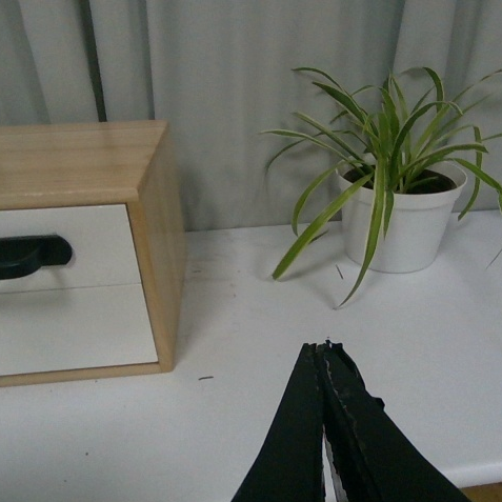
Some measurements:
> For alignment with the drawer at <97, 231>, is a left correction of the hand required?
yes
> Question for the scene: gripper goes 15 cm ahead in its facing direction — is the drawer at <97, 231> still beyond it?
yes
